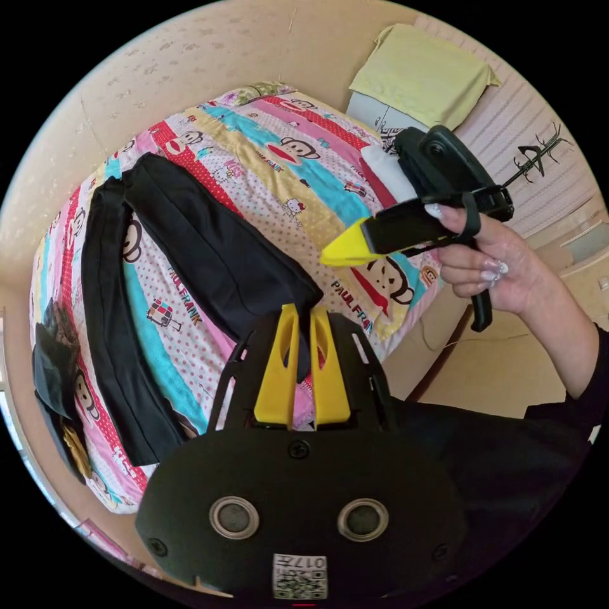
From where this photo was taken, how far away is the spot at pixel (348, 462) in centimeters? Answer in JSON.
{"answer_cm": 4.2}
Depth order question: does the spot at pixel (202, 391) come after the spot at pixel (197, 196) going away from the camera? Answer in JSON.
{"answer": false}
Is the gap between the camera and the spot at pixel (229, 346) smaller than 74 centimetres? Answer in JSON.
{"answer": true}
Pick the farther one: the spot at pixel (377, 270) or the spot at pixel (308, 405). Answer in JSON.
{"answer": "spot at pixel (377, 270)"}
What's the straight distance from the spot at pixel (356, 162) over to the spot at pixel (308, 405) in centimeters? Answer in JSON.
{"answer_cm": 69.4}
depth from camera for the spot at pixel (356, 162)
Use centimeters. Answer in JSON.
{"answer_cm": 45.8}
